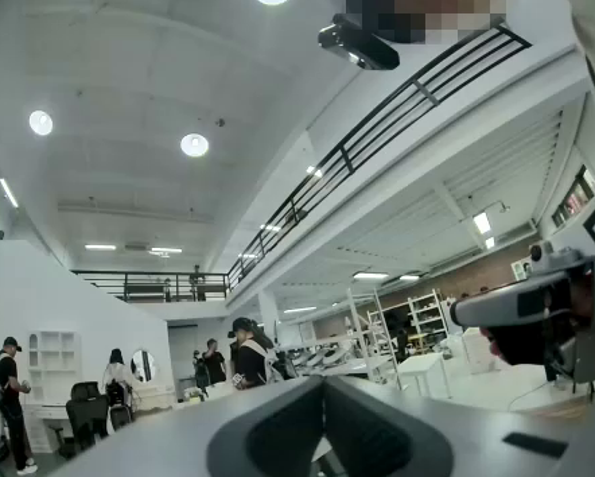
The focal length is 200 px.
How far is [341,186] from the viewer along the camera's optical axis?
2.403 meters

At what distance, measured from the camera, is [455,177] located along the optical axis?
7.188 ft

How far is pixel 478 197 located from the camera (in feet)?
8.241

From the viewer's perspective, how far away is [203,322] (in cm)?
589.1

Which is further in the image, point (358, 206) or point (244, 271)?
point (244, 271)

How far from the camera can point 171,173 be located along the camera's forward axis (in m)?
5.312

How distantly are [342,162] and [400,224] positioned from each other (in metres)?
1.392

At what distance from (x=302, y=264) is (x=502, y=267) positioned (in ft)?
19.016

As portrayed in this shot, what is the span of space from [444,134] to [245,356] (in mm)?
2739

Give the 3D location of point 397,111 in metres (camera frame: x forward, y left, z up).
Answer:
(2.363, -1.250, 1.741)

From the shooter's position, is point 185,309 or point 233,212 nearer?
point 185,309

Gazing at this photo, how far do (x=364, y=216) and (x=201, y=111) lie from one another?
14.020 feet

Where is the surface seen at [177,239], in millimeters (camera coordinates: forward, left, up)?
(7682, 4757, 101)

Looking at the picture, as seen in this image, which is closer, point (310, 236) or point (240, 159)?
point (310, 236)

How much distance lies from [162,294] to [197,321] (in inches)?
53.11

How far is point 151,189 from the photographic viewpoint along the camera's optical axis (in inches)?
216.78

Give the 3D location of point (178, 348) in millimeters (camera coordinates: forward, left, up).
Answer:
(5098, 3625, -3056)

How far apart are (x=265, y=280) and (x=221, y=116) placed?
147.62 inches

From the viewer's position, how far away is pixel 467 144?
1.403 metres

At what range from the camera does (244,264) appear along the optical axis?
603.5 cm

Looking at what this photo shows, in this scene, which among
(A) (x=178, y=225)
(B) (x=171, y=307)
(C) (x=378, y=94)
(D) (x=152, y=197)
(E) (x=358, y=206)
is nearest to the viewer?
(E) (x=358, y=206)

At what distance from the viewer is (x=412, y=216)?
3.000 m

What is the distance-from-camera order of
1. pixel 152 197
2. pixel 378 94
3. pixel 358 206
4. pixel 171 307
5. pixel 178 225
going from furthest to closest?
pixel 178 225, pixel 152 197, pixel 171 307, pixel 378 94, pixel 358 206
